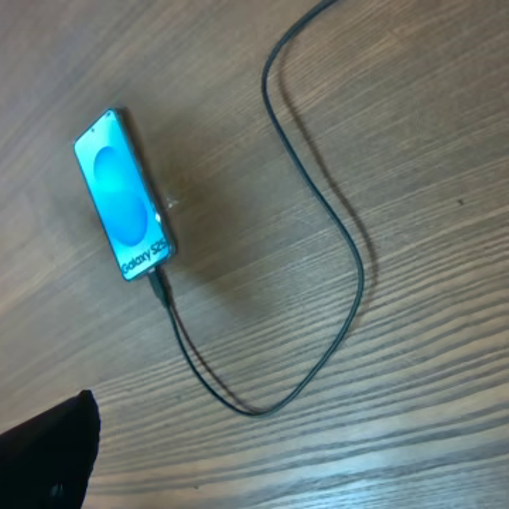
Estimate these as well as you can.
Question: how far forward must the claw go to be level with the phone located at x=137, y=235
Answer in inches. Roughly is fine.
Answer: 12 inches

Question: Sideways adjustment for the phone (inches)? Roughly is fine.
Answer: Left by 6 inches

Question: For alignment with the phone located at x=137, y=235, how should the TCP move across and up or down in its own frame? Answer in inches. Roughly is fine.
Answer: Left by 6 inches; down by 3 inches

